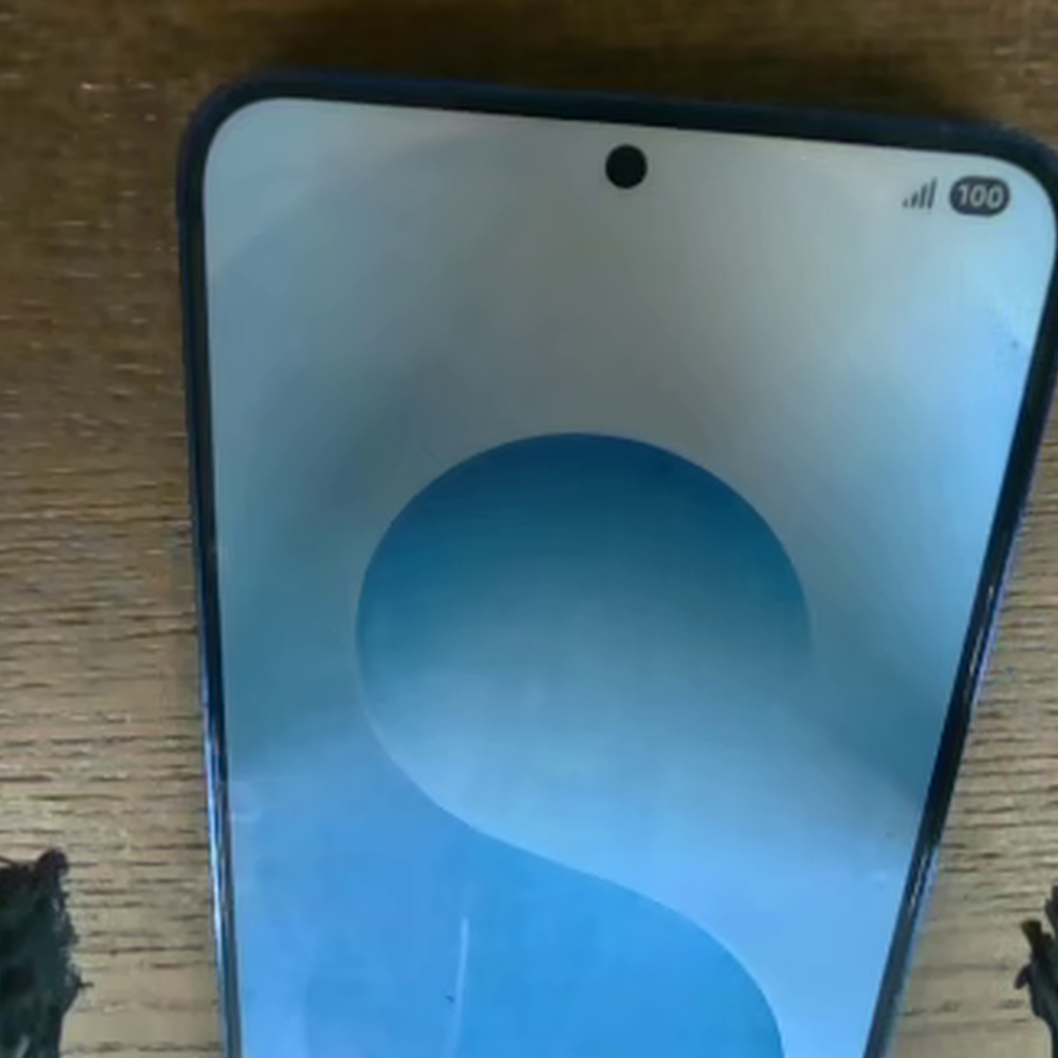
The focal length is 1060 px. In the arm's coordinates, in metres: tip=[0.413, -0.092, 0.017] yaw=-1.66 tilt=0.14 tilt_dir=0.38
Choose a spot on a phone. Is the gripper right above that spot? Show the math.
Phone: pixel (626, 343)
Where the gripper would land: (576, 834)
Error right in the picture ≈ 0.005 m
Error up in the picture ≈ 0.051 m
Picture right, in the arm's axes = (cos(yaw), sin(yaw)) = (cos(-1.66), sin(-1.66)) = (-0.089, -0.996)
Picture up, in the arm's axes = (-sin(yaw), cos(yaw)) = (0.996, -0.089)
Move = error right × picture right + error up × picture up = 0.005 × (-0.089, -0.996) + 0.051 × (0.996, -0.089) = (0.050, -0.010) m
Goal = tip + move = (0.413, -0.092) + (0.050, -0.010) = (0.463, -0.102) m
Length of the move = √(0.050² + (-0.010)²) = 0.051 m
Lined up (within 0.02 m)? 0.051 ≥ 0.02, so no
